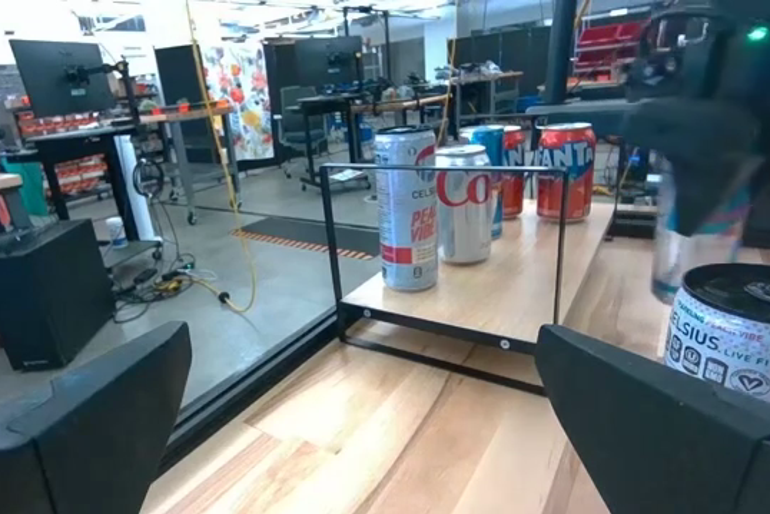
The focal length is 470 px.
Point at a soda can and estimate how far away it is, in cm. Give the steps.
Position in the image: (402, 143)
Edge pixels: (404, 126), (409, 289)
Span in pixels = sqrt((409 - 404)^2 + (289 - 126)^2) = 163 px
Actual span ≈ 15.5 cm
Distance = focal length * actual span / span in pixels = 470 * 15.5 / 163 = 44.7 cm
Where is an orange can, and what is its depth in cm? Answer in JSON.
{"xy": [566, 152], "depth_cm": 57.3}
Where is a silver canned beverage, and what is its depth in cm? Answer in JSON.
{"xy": [722, 337], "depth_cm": 24.7}
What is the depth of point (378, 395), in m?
0.381
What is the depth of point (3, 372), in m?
2.040
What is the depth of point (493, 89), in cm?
408.3
